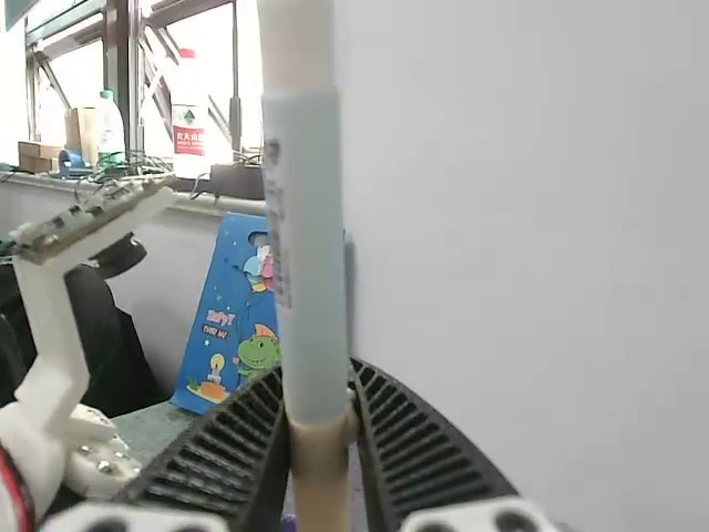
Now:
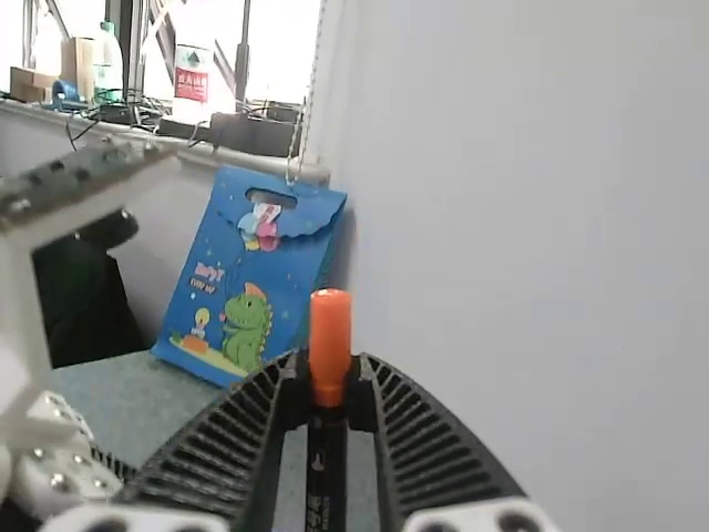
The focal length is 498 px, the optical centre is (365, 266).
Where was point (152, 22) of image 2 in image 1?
[148, 86]
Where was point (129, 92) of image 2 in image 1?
[131, 154]
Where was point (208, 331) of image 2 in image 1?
[224, 376]
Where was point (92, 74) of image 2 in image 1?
[95, 141]
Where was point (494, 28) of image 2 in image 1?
[466, 57]
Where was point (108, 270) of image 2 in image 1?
[124, 328]
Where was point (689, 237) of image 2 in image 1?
[677, 234]
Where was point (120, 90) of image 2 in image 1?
[122, 152]
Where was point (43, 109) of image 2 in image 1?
[51, 178]
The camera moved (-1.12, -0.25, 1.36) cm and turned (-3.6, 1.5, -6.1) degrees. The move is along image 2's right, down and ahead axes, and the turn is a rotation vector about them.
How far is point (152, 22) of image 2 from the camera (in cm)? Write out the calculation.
Match in image 1: (148, 86)
Lens distortion: small
Corrected for the turn = (148, 86) rotated by (3.6, -1.5, 6.1) degrees = (149, 24)
Parallax in x = 149 − 152 = -3 px, too small to triangulate
Depth by eye ≈ 127.7 cm
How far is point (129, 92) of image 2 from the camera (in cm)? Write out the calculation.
Match in image 1: (131, 154)
Lens distortion: small
Corrected for the turn = (131, 154) rotated by (3.6, -1.5, 6.1) degrees = (126, 93)
Parallax in x = 126 − 129 = -3 px, too small to triangulate
Depth by eye ≈ 129.1 cm
